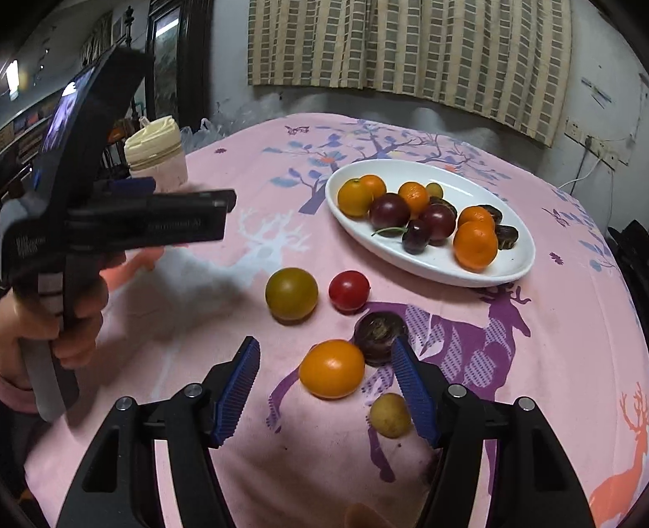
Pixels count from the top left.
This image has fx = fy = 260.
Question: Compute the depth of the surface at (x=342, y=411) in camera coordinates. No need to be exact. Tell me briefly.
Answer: Around 5 in.

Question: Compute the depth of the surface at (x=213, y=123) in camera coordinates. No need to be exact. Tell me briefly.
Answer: Around 54 in.

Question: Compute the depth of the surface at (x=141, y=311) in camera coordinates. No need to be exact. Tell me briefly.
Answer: Around 7 in.

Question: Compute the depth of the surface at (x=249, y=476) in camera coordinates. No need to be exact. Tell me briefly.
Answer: Around 4 in.

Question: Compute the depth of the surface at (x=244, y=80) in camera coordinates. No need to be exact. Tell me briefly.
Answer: Around 44 in.

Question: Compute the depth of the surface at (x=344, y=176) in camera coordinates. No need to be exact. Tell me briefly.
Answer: Around 12 in.

